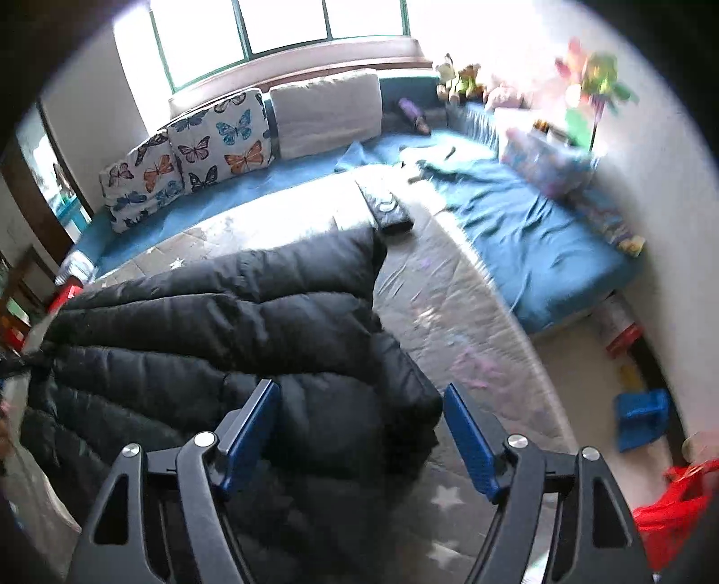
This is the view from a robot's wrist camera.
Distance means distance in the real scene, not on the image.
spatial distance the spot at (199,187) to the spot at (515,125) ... 1.744 metres
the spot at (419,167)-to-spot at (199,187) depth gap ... 0.337 metres
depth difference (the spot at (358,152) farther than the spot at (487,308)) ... 0.986 metres
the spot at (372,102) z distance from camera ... 1.319 metres
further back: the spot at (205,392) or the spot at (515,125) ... the spot at (515,125)
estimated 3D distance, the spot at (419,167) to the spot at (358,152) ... 0.382 metres
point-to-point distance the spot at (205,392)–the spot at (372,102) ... 1.752 metres
